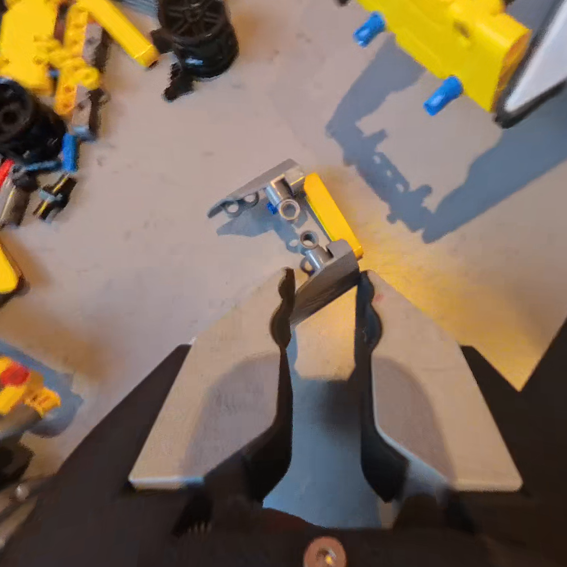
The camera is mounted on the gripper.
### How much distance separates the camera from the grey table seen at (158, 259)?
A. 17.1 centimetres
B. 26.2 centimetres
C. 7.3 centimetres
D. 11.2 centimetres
A

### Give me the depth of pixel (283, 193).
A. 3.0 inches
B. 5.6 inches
B

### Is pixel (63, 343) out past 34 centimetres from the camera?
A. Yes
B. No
B

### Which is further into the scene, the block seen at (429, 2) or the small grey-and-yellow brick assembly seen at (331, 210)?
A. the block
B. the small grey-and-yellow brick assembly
B

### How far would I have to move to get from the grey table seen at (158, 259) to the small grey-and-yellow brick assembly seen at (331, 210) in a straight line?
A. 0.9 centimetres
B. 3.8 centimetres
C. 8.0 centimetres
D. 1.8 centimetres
C

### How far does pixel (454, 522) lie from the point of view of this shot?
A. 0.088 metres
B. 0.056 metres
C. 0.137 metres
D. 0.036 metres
B

